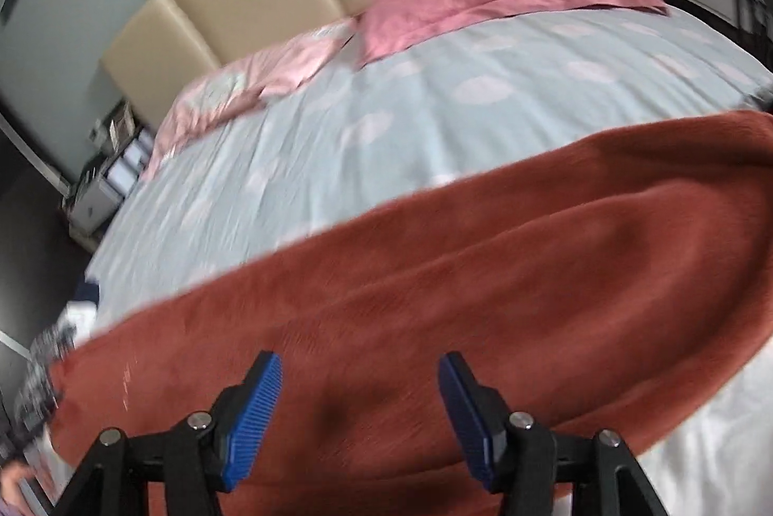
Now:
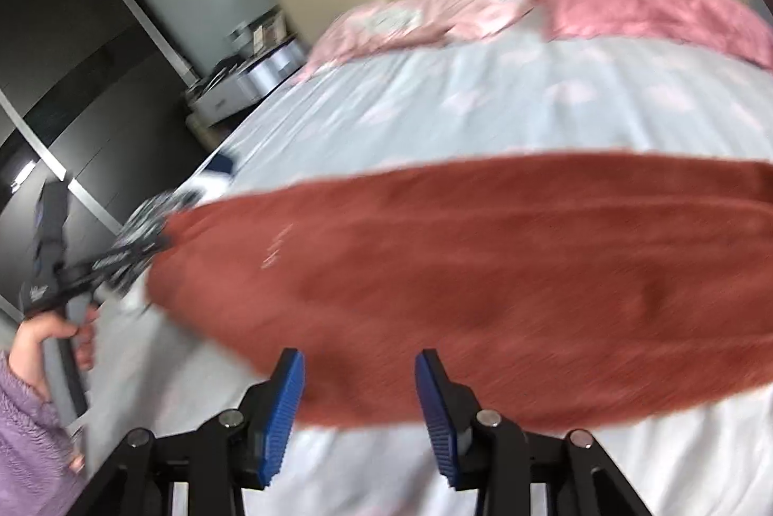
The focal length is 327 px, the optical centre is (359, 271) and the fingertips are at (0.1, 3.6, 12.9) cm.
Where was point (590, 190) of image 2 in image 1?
[352, 267]
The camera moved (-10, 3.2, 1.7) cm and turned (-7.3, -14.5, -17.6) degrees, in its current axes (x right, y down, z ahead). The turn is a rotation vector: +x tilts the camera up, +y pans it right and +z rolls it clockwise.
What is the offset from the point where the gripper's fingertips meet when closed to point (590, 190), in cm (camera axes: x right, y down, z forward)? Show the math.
Match in image 1: (352, 267)
Lens distortion: too large to triangulate
Depth by eye ≈ 17.9 cm
Right of the camera ≈ 15.9 cm
Down from the camera ≈ -5.6 cm
Offset = (right, down, depth) − fingertips = (15.9, -5.6, 17.9) − (0.1, 3.6, 12.9) = (15.8, -9.2, 5.0) cm
Between the fingers? no
